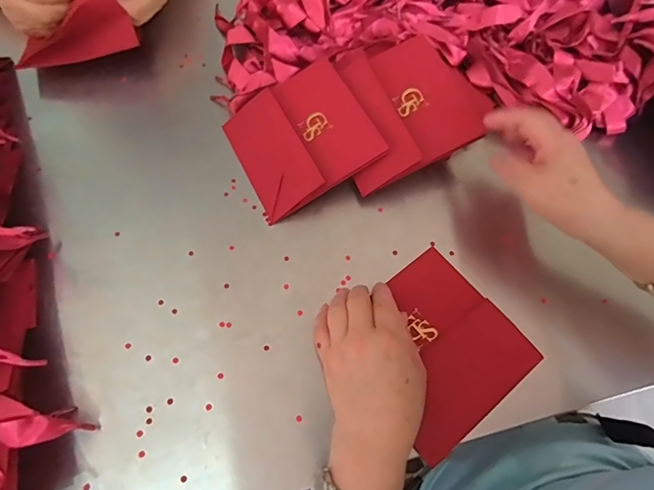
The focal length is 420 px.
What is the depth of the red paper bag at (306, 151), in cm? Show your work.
Endpoints: (245, 174), (359, 103)
True size ≈ 13.9 cm
Size in pixels = √((359 − 245)² + (174 − 103)²) = 134 px
Distance = focal length × true size / size in pixels = 420 × 13.9 / 134 = 43.6 cm
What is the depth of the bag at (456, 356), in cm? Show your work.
Endpoints: (387, 282), (503, 398)
True size ≈ 14.9 cm
Size in pixels = √((503 − 387)² + (398 − 282)²) = 164 px
Distance = focal length × true size / size in pixels = 420 × 14.9 / 164 = 38.2 cm
